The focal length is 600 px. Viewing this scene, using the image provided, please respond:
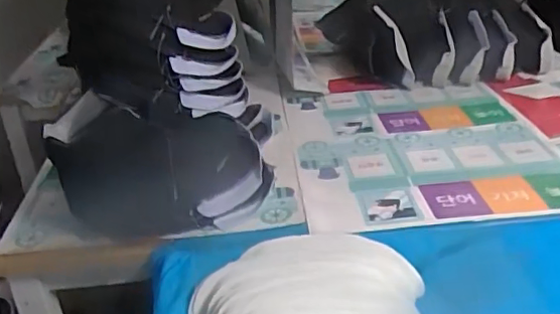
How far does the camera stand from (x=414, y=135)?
96.2 cm

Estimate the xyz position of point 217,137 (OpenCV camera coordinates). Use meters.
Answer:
(-0.086, -0.027, 0.819)

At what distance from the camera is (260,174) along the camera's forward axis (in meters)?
0.815

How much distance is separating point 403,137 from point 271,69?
1.209 ft

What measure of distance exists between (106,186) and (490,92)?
753 millimetres

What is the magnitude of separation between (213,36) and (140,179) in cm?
26.6

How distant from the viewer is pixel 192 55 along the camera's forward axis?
86.4 cm

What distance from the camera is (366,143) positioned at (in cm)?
95.2

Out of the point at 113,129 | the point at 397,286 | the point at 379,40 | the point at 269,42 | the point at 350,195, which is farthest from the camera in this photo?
the point at 269,42

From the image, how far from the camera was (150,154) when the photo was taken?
0.707m

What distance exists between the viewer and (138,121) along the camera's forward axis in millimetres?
687

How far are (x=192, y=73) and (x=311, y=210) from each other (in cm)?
26.6

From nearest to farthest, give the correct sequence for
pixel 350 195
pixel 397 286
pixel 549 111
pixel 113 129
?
1. pixel 397 286
2. pixel 113 129
3. pixel 350 195
4. pixel 549 111

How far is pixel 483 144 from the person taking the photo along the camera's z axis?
934 mm

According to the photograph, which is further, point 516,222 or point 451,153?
point 451,153

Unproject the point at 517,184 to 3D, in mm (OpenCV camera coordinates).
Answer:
(323, 38, 813)

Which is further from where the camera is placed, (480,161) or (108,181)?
(480,161)

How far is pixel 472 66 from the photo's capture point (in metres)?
1.137

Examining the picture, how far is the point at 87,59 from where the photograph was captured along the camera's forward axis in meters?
0.884

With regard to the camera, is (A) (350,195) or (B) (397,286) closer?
(B) (397,286)

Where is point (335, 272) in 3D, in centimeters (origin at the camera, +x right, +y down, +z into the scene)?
(5.7, 11.7, 60.3)

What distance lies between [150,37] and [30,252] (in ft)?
1.055

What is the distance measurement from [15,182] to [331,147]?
1.838m
